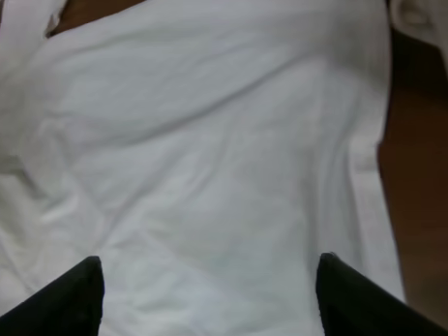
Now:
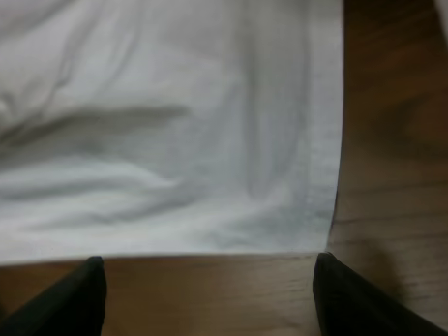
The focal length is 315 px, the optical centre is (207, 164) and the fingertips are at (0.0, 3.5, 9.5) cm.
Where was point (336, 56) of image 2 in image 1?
[378, 201]
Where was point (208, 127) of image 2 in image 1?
[271, 256]
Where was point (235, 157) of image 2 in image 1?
[296, 287]
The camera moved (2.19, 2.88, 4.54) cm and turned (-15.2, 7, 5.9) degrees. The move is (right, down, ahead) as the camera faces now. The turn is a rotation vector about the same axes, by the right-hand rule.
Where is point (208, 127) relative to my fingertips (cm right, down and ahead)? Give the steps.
Match in image 1: (271, 256)
Lens distortion: small
Corrected for the turn = (271, 256) rotated by (15.2, -7, -5.9) degrees = (234, 164)
Disparity in y = 164 - 127 = 37 px
Pixels from centre = 164 - 164 = 0 px
Depth = (focal length · move down - pixels from centre · move ahead) / disparity = (315 · 2.88 - 0 · 4.54) / 37 = (907.2 - 0) / 37 = 907.2 / 37 = 24.5 cm
Right of the camera = (x - centre x) · depth / focal length = (208 - 207) · 24.5 / 315 = 0.1 cm
Down from the camera = (y - centre y) · depth / focal length = (127 - 164) · 24.5 / 315 = -2.9 cm
From the fingertips = (right, down, depth) - fingertips = (0.1, -2.9, 24.5) - (0.0, 3.5, 9.5) = (0.1, -6.4, 15.0) cm
Is that point where the fingertips would close? no
